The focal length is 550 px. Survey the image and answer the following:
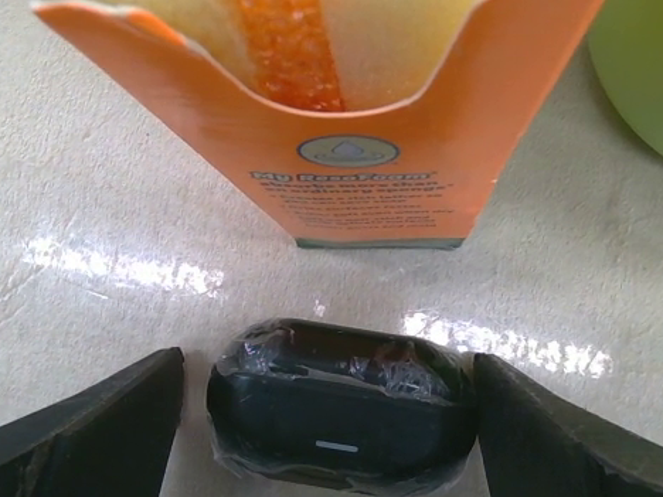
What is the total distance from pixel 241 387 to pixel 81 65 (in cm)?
10.6

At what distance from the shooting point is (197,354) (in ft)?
0.499

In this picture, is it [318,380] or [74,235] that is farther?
[74,235]

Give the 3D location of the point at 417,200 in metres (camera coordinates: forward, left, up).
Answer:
(0.100, -0.016, 0.009)

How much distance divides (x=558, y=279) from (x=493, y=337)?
2.5cm

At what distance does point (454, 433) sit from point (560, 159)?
0.274ft

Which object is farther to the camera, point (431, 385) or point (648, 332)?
point (648, 332)

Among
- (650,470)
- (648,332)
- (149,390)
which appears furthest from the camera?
(648,332)

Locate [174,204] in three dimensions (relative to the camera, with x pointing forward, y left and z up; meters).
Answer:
(0.158, 0.044, 0.012)

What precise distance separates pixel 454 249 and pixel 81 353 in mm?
107

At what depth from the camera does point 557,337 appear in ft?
0.490

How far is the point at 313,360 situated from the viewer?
12.9 cm

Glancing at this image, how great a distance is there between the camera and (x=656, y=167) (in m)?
0.155

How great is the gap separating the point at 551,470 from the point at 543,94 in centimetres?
6.2

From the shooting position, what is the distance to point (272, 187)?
94mm

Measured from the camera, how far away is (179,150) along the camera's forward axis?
0.525ft

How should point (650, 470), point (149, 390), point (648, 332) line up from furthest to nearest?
point (648, 332), point (149, 390), point (650, 470)

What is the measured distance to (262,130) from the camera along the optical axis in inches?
2.68

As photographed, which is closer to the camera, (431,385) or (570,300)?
(431,385)

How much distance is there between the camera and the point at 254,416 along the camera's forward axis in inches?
4.97

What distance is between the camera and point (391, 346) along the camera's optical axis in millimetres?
134

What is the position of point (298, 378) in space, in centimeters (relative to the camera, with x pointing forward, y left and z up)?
(12.7, 0.8, -3.0)

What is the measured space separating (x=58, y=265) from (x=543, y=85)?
14.2cm
